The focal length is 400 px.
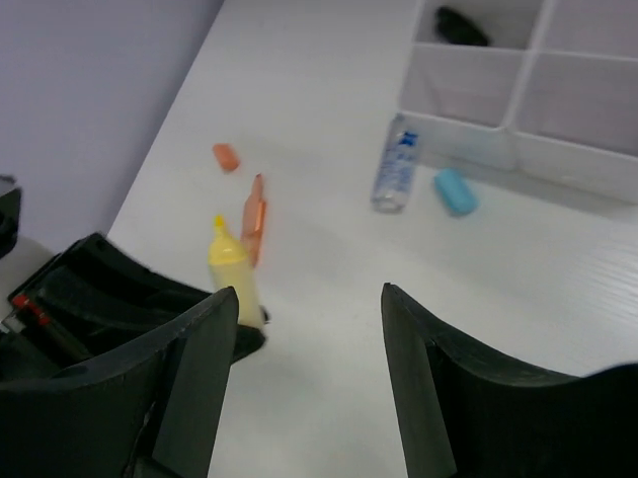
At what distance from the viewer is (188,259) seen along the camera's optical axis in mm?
529

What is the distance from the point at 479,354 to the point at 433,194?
0.297 metres

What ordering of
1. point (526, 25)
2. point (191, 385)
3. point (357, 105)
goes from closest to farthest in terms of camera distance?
point (191, 385) → point (526, 25) → point (357, 105)

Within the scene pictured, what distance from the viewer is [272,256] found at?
1.473 ft

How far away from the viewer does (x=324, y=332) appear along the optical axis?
0.383 m

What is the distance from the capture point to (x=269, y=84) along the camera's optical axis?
544 millimetres

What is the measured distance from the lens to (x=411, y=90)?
33.3cm

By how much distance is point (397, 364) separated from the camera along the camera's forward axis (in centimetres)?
11.7

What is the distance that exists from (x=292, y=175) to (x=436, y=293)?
222 mm

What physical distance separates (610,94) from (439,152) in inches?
5.52

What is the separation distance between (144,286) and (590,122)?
32.2 cm

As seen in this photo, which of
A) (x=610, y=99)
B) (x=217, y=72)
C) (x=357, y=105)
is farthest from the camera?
(x=217, y=72)

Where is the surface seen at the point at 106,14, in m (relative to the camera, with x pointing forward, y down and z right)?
(0.582, -0.327, -0.309)

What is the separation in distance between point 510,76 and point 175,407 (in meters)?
0.297

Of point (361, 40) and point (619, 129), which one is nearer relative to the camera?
point (619, 129)

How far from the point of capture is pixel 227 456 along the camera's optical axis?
15.81 inches

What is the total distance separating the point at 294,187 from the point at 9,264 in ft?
0.951

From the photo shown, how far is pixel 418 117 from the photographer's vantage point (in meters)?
0.316

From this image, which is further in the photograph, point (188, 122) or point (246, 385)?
point (188, 122)

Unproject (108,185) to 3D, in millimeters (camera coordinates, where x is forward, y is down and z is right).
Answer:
(670, -89, -352)

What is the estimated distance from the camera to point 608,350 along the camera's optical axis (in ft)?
0.854

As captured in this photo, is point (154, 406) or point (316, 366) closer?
point (154, 406)

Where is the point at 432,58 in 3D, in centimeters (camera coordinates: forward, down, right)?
(31.2, -14.1, 8.9)
